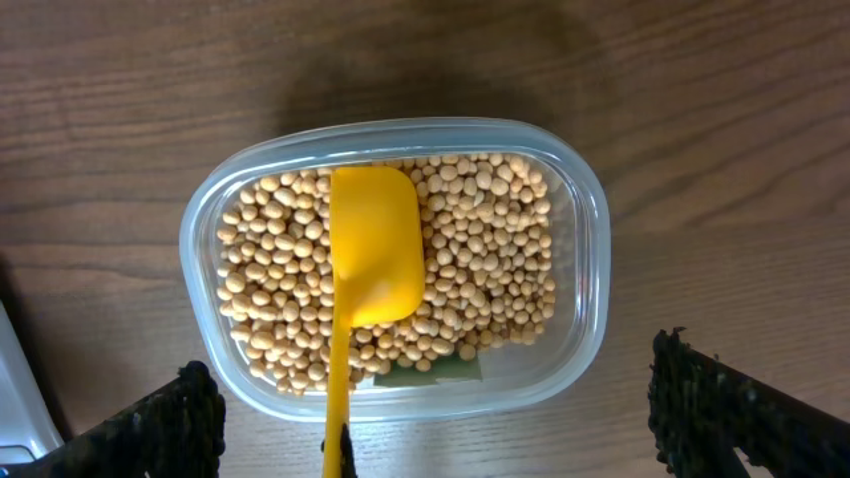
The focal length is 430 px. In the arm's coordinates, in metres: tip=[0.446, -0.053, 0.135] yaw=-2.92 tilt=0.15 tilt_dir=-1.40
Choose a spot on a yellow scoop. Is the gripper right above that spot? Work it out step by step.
Yellow scoop: at (376, 233)
Going straight down, the gripper lands at: (420, 280)
Offset right in the picture ≈ -0.016 m
Offset up in the picture ≈ 0.019 m
Picture right, in the arm's axes = (cos(yaw), sin(yaw)) = (cos(-2.92), sin(-2.92)) = (-0.976, -0.220)
Picture up, in the arm's axes = (-sin(yaw), cos(yaw)) = (0.220, -0.976)
Move = offset right × picture right + offset up × picture up = -0.016 × (-0.976, -0.220) + 0.019 × (0.220, -0.976) = (0.020, -0.015) m
Target = tip + move = (0.446, -0.053) + (0.020, -0.015) = (0.466, -0.068) m
Length of the move = √(0.020² + (-0.015)²) = 0.025 m
Lined up (within 0.02 m)? 0.025 ≥ 0.02, so no
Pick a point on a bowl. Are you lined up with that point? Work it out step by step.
Bowl: at (526, 372)
Going straight down, the gripper lands at: (420, 280)
Offset right in the picture ≈ 0.046 m
Offset up in the picture ≈ -0.046 m
Picture right, in the arm's axes = (cos(yaw), sin(yaw)) = (cos(-2.92), sin(-2.92)) = (-0.976, -0.220)
Picture up, in the arm's axes = (-sin(yaw), cos(yaw)) = (0.220, -0.976)
Move = offset right × picture right + offset up × picture up = 0.046 × (-0.976, -0.220) + (-0.046) × (0.220, -0.976) = (-0.055, 0.035) m
Target = tip + move = (0.446, -0.053) + (-0.055, 0.035) = (0.391, -0.018) m
Length of the move = √((-0.055)² + 0.035²) = 0.065 m
Lined up (within 0.02 m)? 0.065 ≥ 0.02, so no
